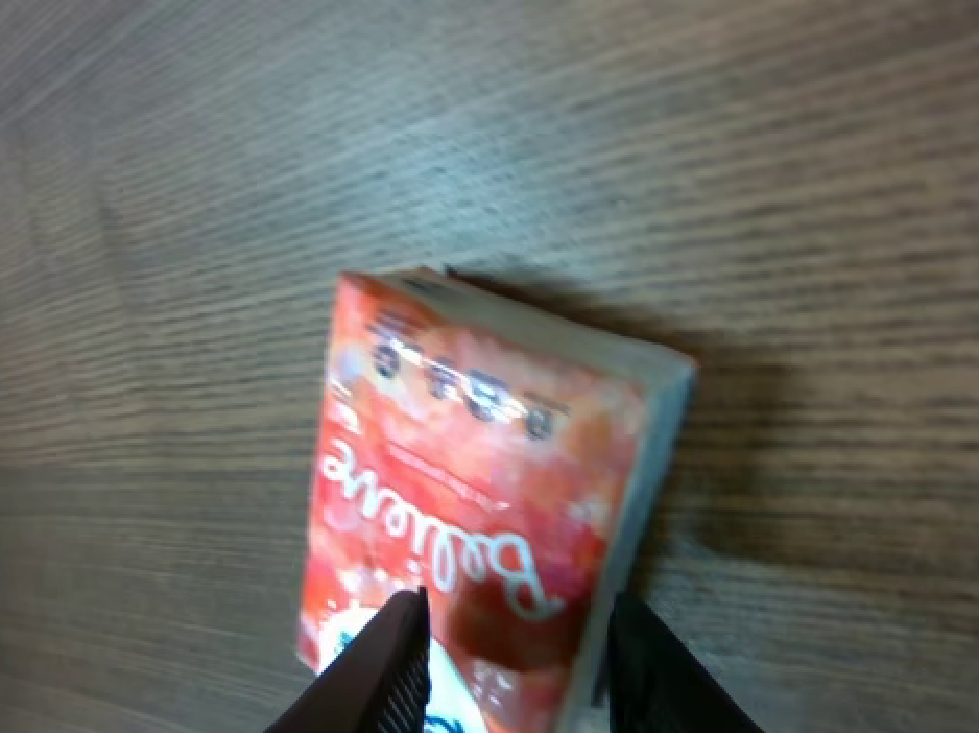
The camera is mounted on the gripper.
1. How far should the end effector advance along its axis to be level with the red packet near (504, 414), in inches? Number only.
0.2
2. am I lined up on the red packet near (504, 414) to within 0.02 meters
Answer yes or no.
no
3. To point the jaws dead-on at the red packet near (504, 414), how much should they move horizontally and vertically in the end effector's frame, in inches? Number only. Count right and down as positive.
(-0.1, -1.2)
